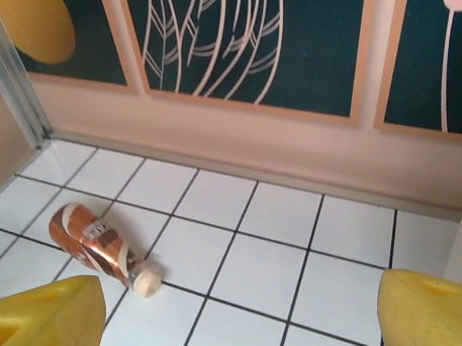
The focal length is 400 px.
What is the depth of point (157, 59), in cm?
58.6
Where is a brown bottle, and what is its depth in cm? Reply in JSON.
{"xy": [79, 231], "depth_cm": 49.9}
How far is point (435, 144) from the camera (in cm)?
50.9
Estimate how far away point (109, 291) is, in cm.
49.6
